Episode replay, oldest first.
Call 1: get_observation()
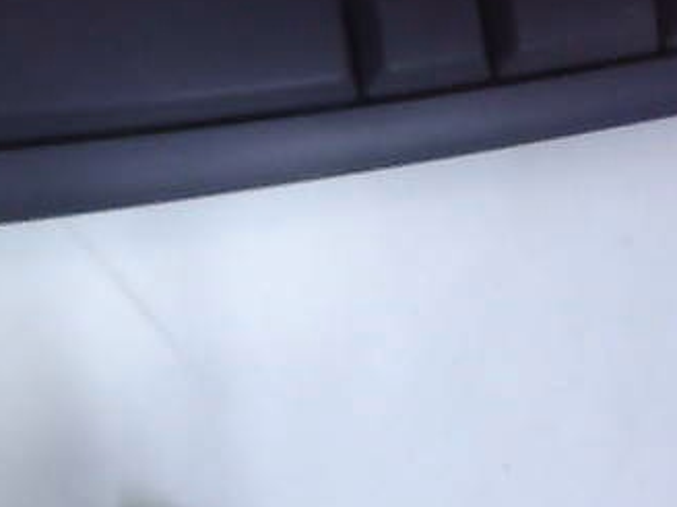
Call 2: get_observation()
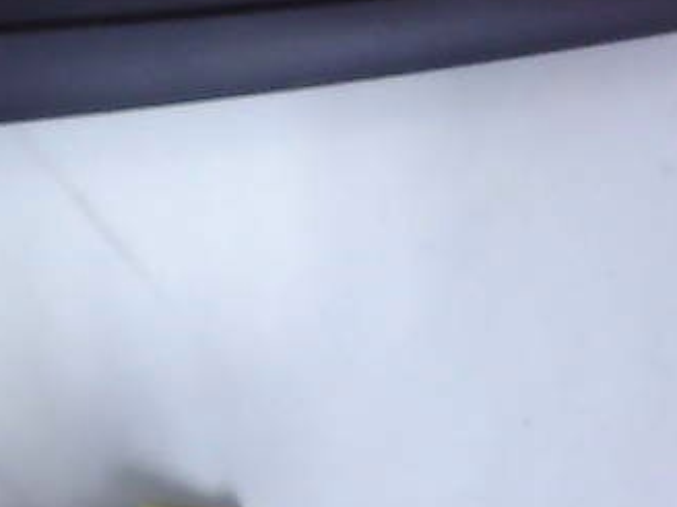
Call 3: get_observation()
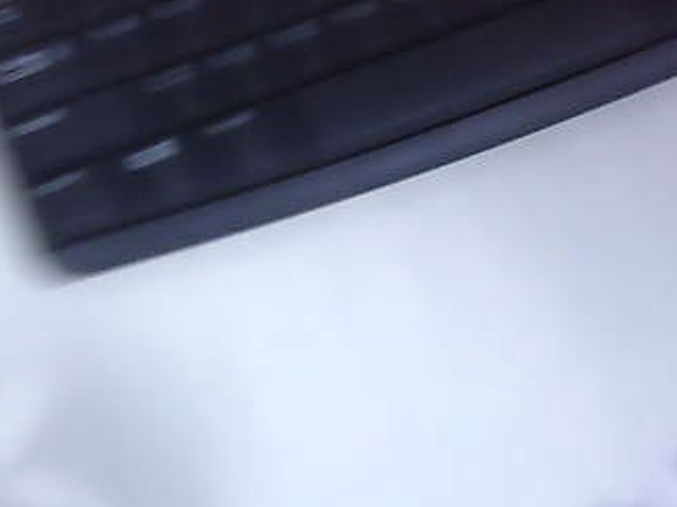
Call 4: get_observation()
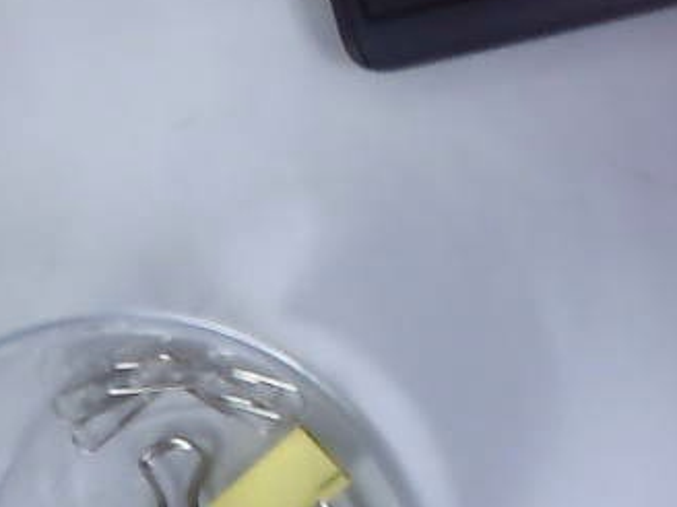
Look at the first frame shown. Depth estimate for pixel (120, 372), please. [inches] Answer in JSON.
{"value_in": 5.6}
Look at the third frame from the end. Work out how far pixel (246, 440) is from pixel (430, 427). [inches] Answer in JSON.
{"value_in": 1.0}
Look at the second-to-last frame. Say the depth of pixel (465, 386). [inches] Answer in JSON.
{"value_in": 10.5}
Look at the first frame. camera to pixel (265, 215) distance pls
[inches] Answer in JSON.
{"value_in": 6.1}
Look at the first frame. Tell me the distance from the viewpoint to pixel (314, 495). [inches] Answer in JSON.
{"value_in": 5.8}
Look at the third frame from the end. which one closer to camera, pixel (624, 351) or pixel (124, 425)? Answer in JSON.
{"value": "pixel (124, 425)"}
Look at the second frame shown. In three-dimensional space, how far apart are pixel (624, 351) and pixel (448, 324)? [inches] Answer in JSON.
{"value_in": 1.1}
